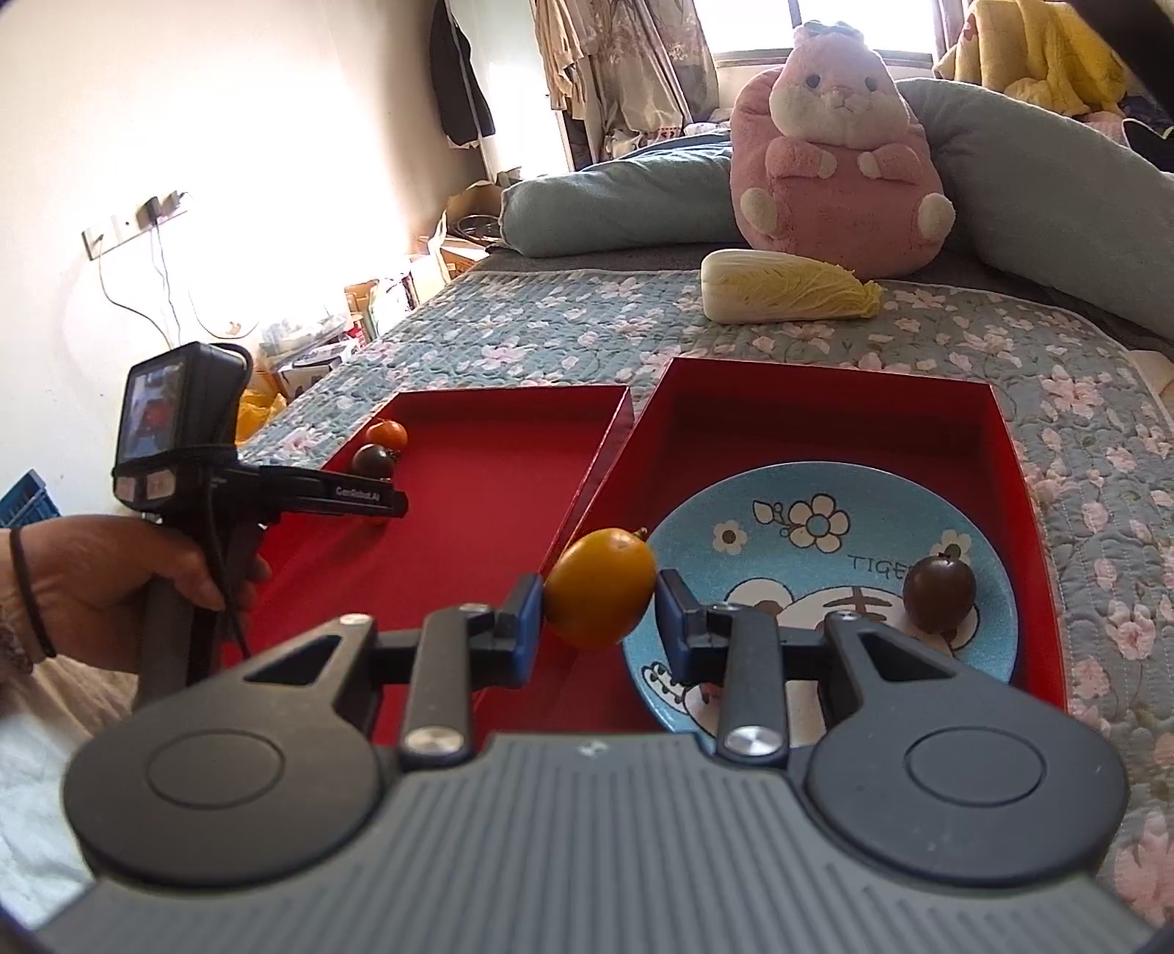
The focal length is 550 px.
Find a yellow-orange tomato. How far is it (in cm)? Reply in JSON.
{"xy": [601, 598], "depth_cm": 12.3}
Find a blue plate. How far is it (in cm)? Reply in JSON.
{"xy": [822, 543], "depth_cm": 30.2}
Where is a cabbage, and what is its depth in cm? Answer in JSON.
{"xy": [789, 288], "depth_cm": 53.1}
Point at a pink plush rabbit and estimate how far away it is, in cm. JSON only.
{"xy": [840, 158], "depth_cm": 57.5}
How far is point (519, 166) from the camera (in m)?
2.34
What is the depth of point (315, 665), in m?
0.07
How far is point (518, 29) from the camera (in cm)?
191.5
